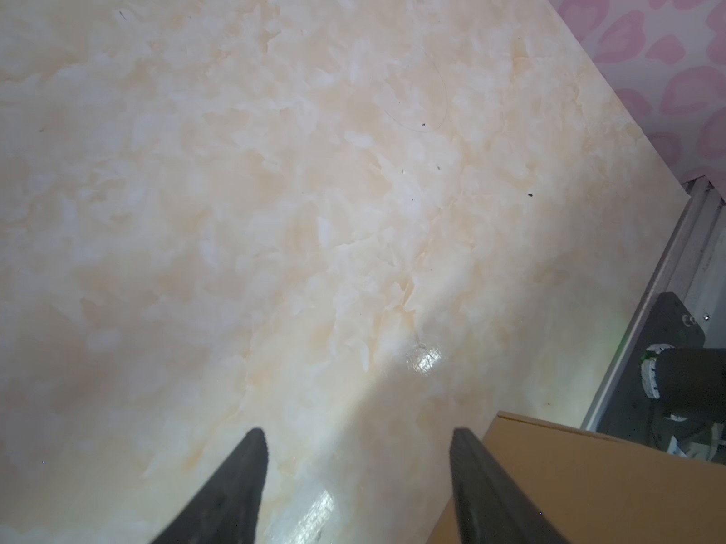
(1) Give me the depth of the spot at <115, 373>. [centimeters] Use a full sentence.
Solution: The spot at <115, 373> is at a depth of 18.1 centimeters.
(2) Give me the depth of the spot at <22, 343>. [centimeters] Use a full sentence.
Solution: The spot at <22, 343> is at a depth of 16.9 centimeters.
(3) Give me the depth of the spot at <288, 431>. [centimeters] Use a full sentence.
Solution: The spot at <288, 431> is at a depth of 20.6 centimeters.
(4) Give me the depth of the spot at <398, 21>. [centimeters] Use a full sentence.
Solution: The spot at <398, 21> is at a depth of 31.3 centimeters.
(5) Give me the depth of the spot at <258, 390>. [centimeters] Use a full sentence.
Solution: The spot at <258, 390> is at a depth of 20.5 centimeters.
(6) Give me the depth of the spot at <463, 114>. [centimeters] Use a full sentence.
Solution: The spot at <463, 114> is at a depth of 31.8 centimeters.
